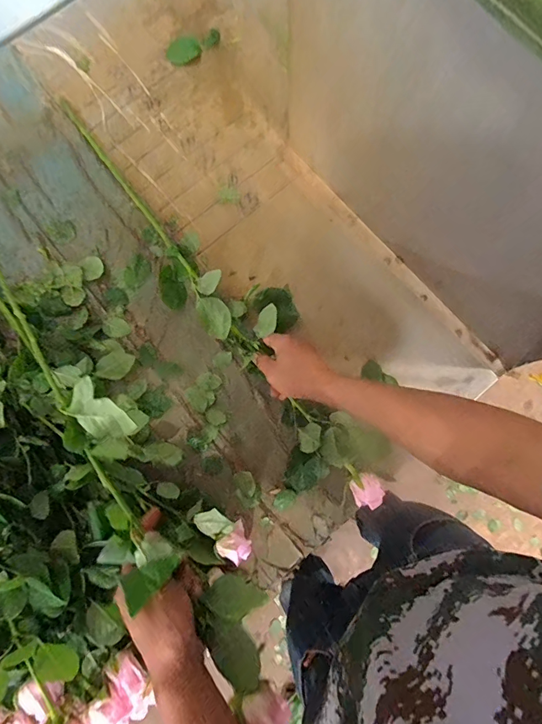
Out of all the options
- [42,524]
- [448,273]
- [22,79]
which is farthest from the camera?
[22,79]

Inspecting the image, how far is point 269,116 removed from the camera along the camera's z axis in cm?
70.6

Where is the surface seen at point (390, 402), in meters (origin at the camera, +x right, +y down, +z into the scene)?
(0.133, 0.045, 0.465)

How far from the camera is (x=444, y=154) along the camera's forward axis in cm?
44.1

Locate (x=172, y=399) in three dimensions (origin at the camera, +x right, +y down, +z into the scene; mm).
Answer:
(-146, 56, 618)

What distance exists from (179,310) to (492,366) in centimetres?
47.9

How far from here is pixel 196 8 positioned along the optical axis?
0.74 m

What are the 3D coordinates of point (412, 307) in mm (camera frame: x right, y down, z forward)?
(220, -86, 648)

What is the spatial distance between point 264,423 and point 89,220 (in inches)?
16.94

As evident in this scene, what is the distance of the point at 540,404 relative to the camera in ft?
4.37

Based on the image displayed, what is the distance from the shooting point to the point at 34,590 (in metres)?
0.46

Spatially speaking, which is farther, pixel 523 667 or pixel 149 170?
pixel 149 170

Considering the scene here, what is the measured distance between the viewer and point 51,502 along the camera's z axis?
1.730 ft

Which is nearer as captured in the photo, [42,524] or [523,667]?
[523,667]

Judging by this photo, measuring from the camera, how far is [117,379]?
61.0cm

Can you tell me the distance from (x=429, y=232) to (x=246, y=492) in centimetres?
43.6

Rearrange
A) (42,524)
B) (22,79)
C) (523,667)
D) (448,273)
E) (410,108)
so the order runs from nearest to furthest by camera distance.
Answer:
(523,667) → (410,108) → (42,524) → (448,273) → (22,79)

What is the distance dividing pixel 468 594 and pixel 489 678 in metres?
0.10

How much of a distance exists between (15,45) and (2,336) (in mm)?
524

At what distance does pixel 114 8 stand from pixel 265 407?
752 mm

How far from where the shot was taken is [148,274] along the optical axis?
2.141ft

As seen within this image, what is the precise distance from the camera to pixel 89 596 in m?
0.48

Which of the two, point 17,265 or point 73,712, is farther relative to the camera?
point 17,265
